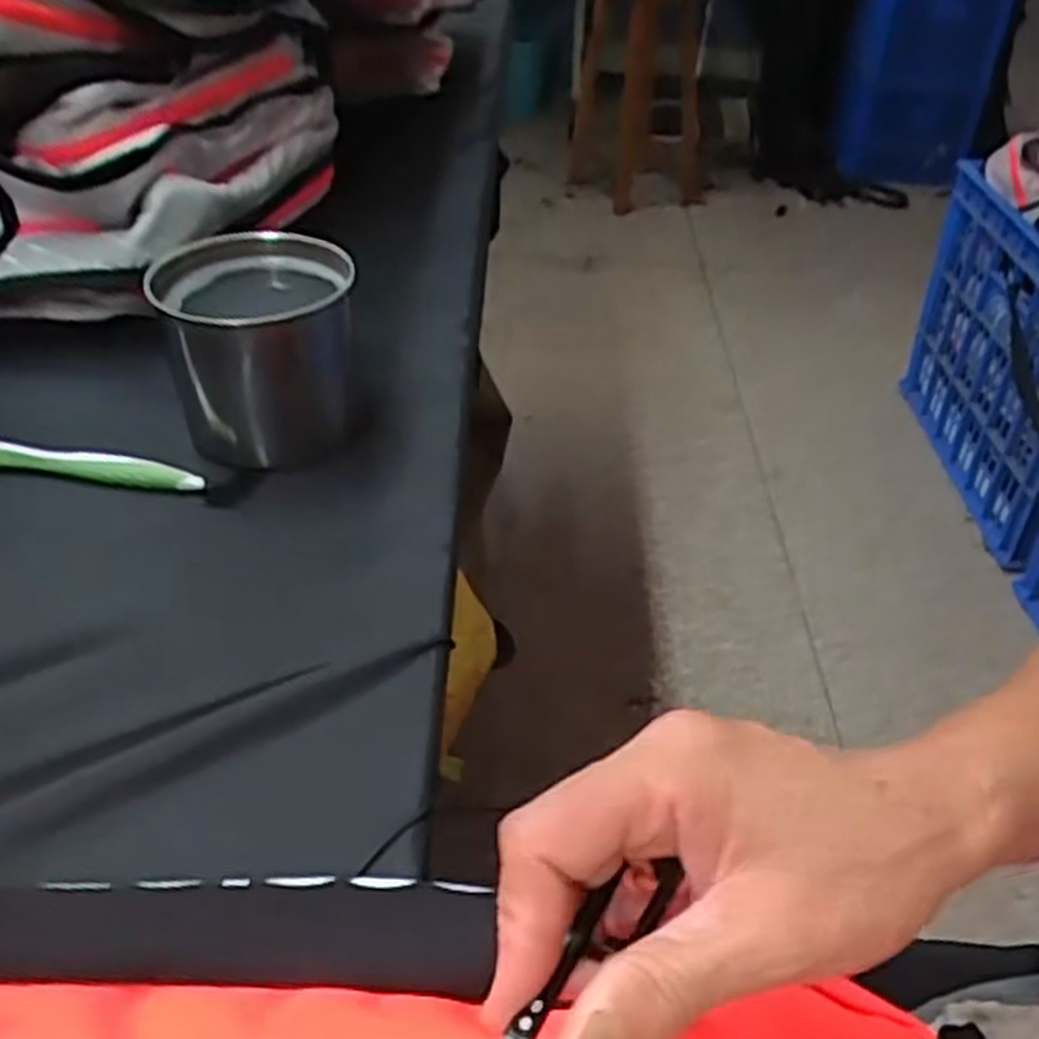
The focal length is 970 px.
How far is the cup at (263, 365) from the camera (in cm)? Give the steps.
Edges: (252, 232), (254, 470)
True size ~ 13.3 cm
Size in the image = sqrt((254 - 252)**2 + (470 - 232)**2) = 238 px
Distance = focal length * true size / size in the image = 970 * 13.3 / 238 = 54.2 cm
